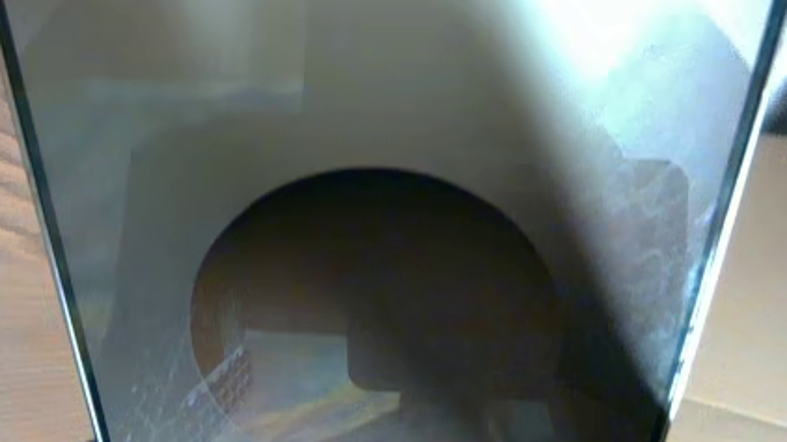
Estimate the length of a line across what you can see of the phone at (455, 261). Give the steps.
Actual size: about 8.4 cm
Edge pixels: (53, 261), (718, 261)
Size in the image = 718 - 53 = 665 px
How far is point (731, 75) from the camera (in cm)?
6.4
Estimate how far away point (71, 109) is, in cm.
6.9
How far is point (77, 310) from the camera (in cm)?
7.9
